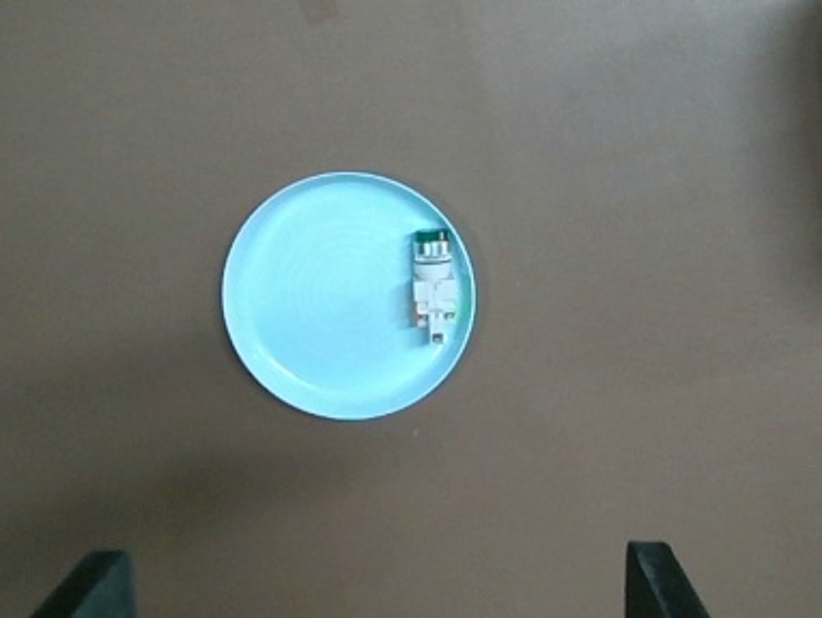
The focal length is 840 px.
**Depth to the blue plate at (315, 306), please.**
About 62.5 centimetres.

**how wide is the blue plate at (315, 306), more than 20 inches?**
no

